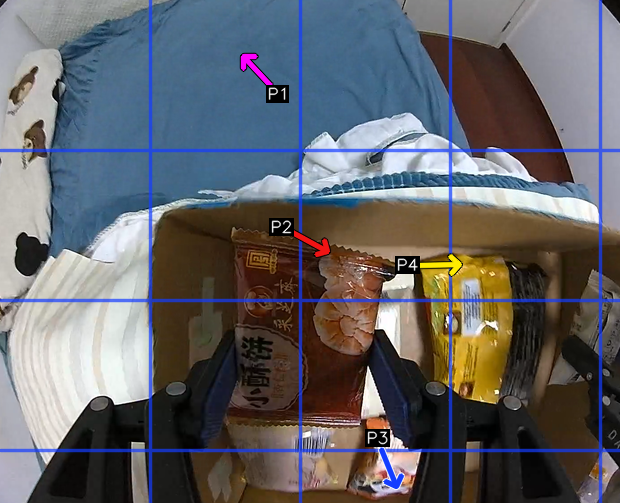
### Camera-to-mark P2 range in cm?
approx. 9.5 cm

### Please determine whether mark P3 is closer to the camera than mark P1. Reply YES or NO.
YES

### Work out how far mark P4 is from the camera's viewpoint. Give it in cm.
approx. 18.0 cm

